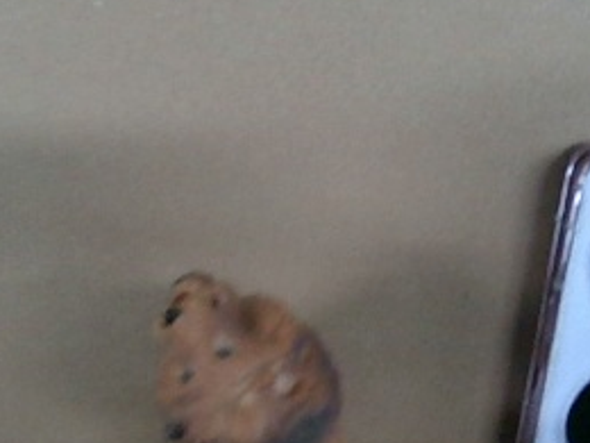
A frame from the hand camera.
Q1. What is the distance between the camera and the surface at [368, 178]? Measure in cm.
A1. About 20.5 cm.

Q2. What is the distance between the camera and the surface at [271, 410]? Measure in cm.
A2. About 14.3 cm.

Q3. What is the distance between the camera and the surface at [14, 46]? Measure in cm.
A3. About 20.0 cm.

Q4. What is the distance between the camera and the surface at [336, 412]? Measure in cm.
A4. About 15.7 cm.

Q5. What is the distance between the camera and the surface at [282, 266]? Measure in cm.
A5. About 21.0 cm.

Q6. What is the distance between the camera and the surface at [579, 78]? Measure in cm.
A6. About 20.1 cm.

